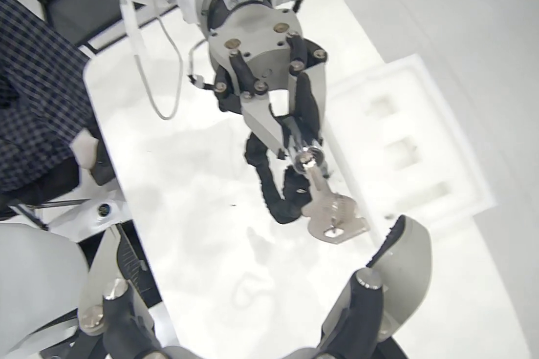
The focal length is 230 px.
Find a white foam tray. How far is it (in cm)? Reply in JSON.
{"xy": [434, 123], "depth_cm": 39.7}
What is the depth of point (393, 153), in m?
0.408
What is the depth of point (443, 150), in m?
0.393
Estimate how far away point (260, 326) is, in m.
0.443
